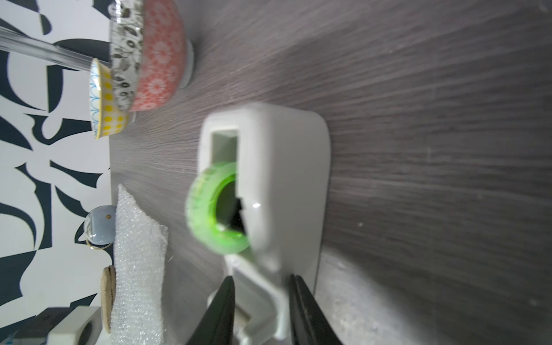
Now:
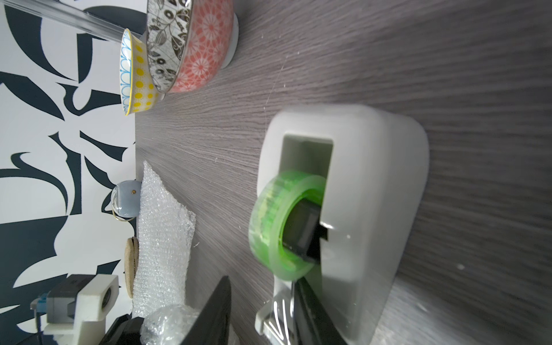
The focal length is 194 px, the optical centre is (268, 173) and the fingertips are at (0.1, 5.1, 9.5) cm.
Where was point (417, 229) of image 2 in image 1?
[331, 201]
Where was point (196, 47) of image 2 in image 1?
[150, 70]
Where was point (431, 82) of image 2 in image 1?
[325, 84]
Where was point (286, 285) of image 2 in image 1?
[233, 263]
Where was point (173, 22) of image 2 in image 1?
[136, 50]
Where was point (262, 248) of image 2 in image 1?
[197, 228]
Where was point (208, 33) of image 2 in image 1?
[160, 57]
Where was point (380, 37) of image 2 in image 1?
[291, 53]
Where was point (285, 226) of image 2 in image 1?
[217, 207]
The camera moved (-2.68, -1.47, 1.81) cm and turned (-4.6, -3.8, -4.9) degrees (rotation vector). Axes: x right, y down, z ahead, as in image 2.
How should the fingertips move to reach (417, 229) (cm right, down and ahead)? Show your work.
Match in image 1: (331, 201)
Lens distortion: small
Corrected for the turn = (331, 201) rotated by (4.6, 3.8, 4.9) degrees = (343, 192)
Parallax in x = 343 - 417 = -74 px
Pixels from centre = 343 - 268 = 75 px
Depth = (focal length · move right - pixels from centre · move ahead) / parallax = (194 · (-2.68) - 75 · 1.81) / (-74) = (-519.92 - 135.75) / (-74) = -655.67 / (-74) = 8.9 cm
Right of the camera ≈ 6.9 cm
Down from the camera ≈ 2.4 cm
Offset = (right, down, depth) - fingertips = (6.9, 2.4, 8.9) - (0.1, 5.1, 9.5) = (6.8, -2.7, -0.6) cm
Would the fingertips close on that exact spot? no
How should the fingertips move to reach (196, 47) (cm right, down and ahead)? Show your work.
Match in image 1: (150, 70)
Lens distortion: small
Corrected for the turn = (150, 70) rotated by (4.6, 3.8, 4.9) degrees = (172, 44)
Parallax in x = 172 - 196 = -24 px
Pixels from centre = 172 - 268 = -96 px
Depth = (focal length · move right - pixels from centre · move ahead) / parallax = (194 · (-2.68) - (-96) · 1.81) / (-24) = (-519.92 - (-173.76)) / (-24) = -346.16 / (-24) = 14.4 cm
Right of the camera ≈ -5.3 cm
Down from the camera ≈ -8.7 cm
Offset = (right, down, depth) - fingertips = (-5.3, -8.7, 14.4) - (0.1, 5.1, 9.5) = (-5.4, -13.8, 4.9) cm
Would the fingertips close on that exact spot? no
